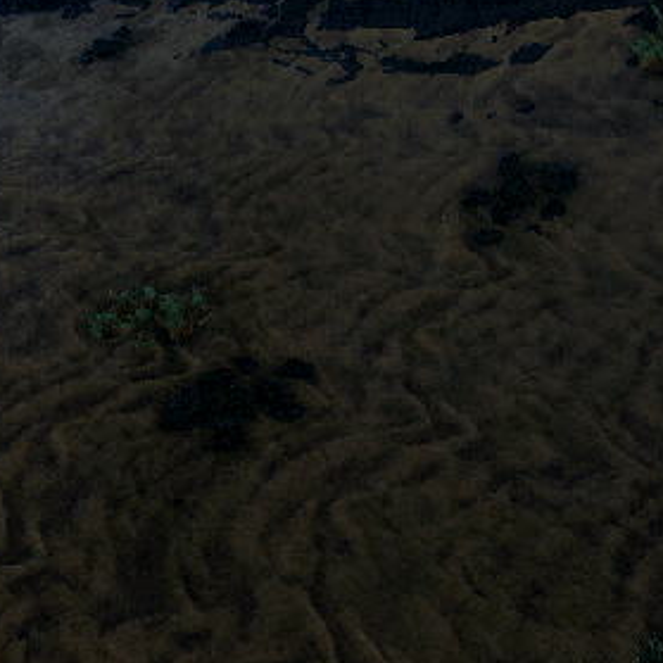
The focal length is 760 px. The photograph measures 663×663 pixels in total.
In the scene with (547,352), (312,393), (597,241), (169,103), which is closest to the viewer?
(312,393)

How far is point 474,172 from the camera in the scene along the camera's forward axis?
5551mm

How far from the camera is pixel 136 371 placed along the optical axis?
3898 millimetres

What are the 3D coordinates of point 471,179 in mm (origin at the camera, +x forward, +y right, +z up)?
(5517, 876, 978)

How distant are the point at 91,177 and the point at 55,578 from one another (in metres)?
4.25

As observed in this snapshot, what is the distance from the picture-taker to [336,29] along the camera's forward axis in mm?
7370

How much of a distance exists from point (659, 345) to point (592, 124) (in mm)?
2166

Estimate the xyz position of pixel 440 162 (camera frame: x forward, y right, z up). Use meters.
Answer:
(5.73, 0.70, 1.14)

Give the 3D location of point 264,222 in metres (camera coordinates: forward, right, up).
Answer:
(5.38, -0.50, 0.73)

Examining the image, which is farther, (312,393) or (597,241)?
(597,241)

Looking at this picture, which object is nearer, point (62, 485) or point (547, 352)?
point (62, 485)

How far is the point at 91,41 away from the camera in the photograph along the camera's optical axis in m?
9.18

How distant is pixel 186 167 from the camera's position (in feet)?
20.4

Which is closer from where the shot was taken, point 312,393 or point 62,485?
point 62,485

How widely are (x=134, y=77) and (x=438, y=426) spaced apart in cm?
574

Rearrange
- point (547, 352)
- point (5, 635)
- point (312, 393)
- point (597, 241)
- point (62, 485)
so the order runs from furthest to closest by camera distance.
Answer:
point (597, 241), point (547, 352), point (312, 393), point (62, 485), point (5, 635)

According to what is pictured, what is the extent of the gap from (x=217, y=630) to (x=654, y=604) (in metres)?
1.53

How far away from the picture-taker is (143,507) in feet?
9.94

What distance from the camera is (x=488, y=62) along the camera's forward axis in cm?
655

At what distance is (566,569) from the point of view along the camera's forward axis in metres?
2.93

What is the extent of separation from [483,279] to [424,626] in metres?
2.45

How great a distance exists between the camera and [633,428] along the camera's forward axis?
3.67 metres

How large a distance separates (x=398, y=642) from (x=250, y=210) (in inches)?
140
